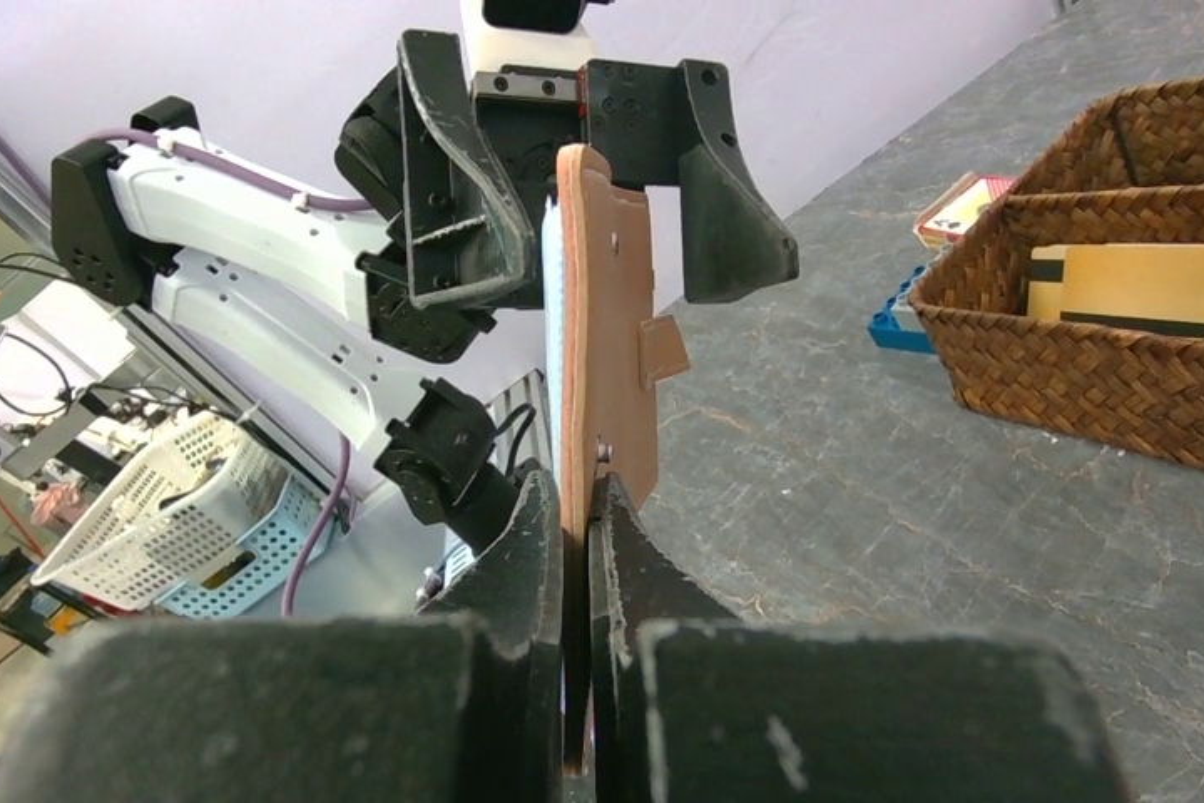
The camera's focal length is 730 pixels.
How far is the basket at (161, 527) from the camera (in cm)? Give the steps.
True span ≈ 24.6 cm
Opposite edges: (99, 598), (245, 435)
Span in pixels = sqrt((245 - 99)^2 + (598 - 435)^2) = 219 px
Depth = focal length * true span / span in pixels = 730 * 24.6 / 219 = 82.0 cm
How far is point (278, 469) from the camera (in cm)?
87.9
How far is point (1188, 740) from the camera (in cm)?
24.7
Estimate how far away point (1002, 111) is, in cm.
65.0
